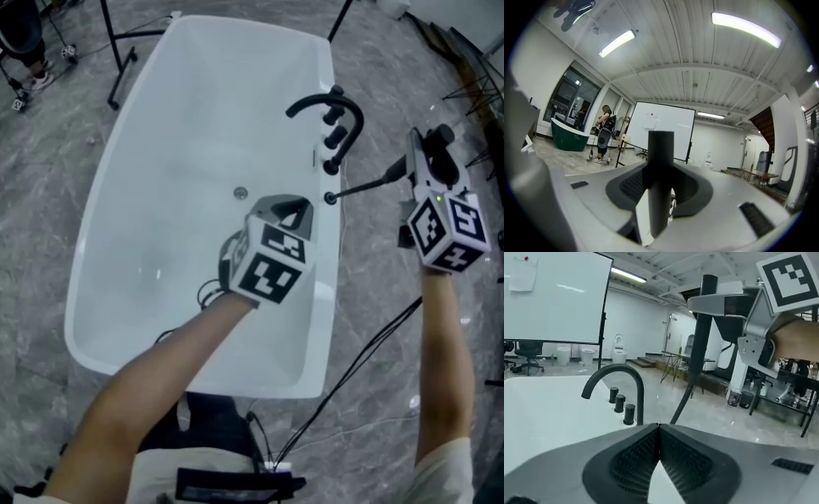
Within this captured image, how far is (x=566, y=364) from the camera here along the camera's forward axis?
2.997 metres

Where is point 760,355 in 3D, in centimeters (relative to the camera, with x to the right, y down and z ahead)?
(13.5, -2.7, 15.0)

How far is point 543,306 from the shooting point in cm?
69.5

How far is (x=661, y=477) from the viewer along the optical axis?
34.9cm

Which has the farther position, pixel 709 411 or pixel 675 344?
pixel 675 344

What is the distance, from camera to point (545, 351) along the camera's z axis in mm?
2931

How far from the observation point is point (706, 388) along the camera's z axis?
3.008 meters

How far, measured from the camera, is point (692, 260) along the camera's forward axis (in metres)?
2.139

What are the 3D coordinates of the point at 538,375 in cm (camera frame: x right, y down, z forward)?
(-255.8, 1.7, 204.0)

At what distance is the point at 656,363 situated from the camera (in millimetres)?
4333

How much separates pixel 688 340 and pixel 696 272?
2345 millimetres

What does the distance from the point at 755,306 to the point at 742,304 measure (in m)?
0.022

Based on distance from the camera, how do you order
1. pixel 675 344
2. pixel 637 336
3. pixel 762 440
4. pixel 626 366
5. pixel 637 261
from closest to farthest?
1. pixel 626 366
2. pixel 762 440
3. pixel 637 261
4. pixel 637 336
5. pixel 675 344

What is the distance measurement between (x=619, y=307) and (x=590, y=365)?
2.232 m

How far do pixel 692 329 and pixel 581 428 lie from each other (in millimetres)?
5098

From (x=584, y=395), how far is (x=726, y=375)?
125.15 inches

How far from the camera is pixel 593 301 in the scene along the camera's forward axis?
97.4 cm

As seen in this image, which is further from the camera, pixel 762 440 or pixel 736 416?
pixel 736 416

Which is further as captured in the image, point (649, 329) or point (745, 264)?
point (649, 329)

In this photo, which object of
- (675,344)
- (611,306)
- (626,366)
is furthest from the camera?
(675,344)

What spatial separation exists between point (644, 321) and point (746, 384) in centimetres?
402.3

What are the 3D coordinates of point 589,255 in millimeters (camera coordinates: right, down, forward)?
(-655, -1111, 753)

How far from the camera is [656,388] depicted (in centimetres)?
269.1
